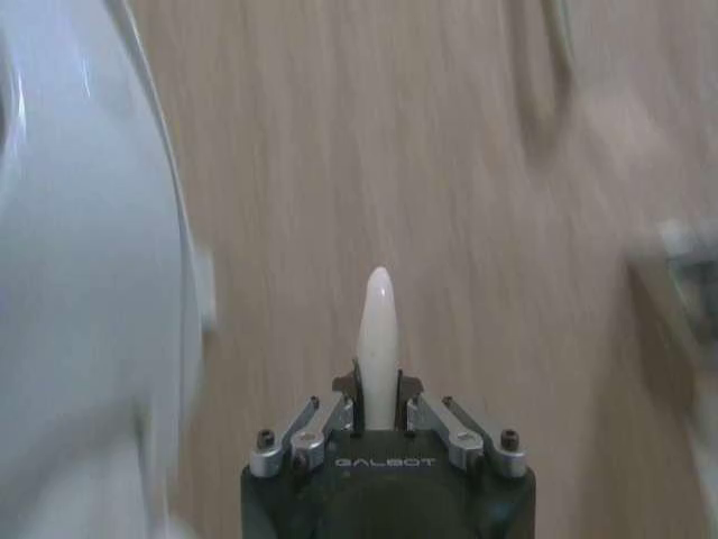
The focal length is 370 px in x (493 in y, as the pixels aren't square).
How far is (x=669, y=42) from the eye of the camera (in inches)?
15.09

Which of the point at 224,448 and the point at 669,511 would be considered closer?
the point at 669,511

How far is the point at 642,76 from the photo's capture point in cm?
38.7

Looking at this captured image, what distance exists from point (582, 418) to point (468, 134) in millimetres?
255

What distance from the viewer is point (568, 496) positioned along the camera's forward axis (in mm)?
378

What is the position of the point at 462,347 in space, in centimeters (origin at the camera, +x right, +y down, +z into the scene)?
(11.2, 5.8, 40.5)

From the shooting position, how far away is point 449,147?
0.406 metres

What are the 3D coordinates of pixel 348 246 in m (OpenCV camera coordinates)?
(-0.017, -0.029, 0.440)

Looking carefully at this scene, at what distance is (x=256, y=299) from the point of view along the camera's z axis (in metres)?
0.477

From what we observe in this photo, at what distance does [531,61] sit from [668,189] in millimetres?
175

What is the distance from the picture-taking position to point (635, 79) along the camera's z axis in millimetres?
388

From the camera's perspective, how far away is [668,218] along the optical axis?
1.225 feet

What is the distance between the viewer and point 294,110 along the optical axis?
0.458 metres

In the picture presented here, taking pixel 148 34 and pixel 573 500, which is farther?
pixel 148 34

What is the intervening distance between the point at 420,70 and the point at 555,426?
32.7cm

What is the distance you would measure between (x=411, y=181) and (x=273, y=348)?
9.26 inches

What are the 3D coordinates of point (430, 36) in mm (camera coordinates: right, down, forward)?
(77, -207, 411)

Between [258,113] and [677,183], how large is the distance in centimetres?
48.2

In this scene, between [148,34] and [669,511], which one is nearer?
[669,511]

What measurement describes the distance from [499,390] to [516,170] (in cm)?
17.9

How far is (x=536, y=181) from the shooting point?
384mm
